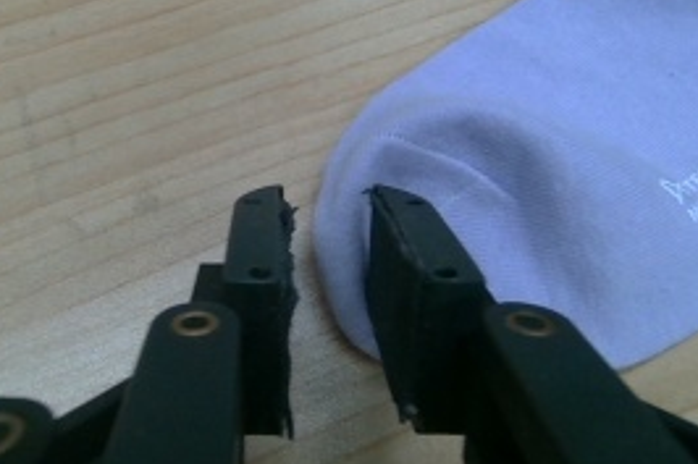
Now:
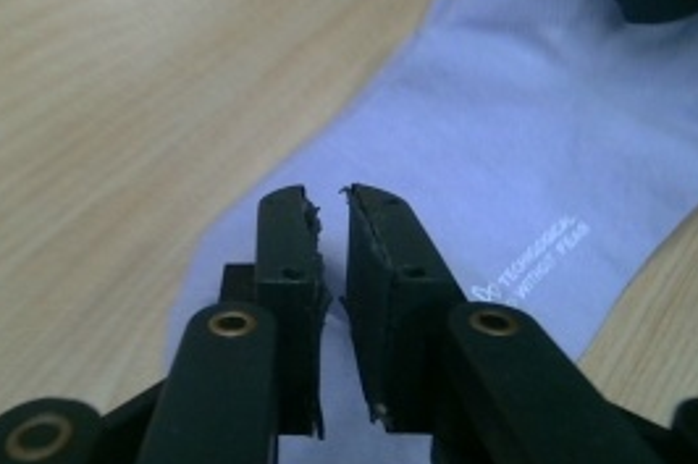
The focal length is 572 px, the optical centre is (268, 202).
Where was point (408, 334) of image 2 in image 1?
on the gripper
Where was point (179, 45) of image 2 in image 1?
out of view
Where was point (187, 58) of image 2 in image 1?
out of view
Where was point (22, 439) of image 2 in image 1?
on the gripper
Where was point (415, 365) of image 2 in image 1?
on the gripper
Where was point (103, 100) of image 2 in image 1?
out of view
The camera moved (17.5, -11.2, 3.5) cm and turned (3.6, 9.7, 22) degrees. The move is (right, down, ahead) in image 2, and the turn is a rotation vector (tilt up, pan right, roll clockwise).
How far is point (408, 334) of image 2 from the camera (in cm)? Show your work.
Same point in image 1: it moves with the camera, so can't triangulate
Estimated depth ≈ 6.9 cm
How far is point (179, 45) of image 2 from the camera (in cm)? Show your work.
Same point in image 1: out of view, so can't triangulate
Estimated depth ≈ 18.1 cm
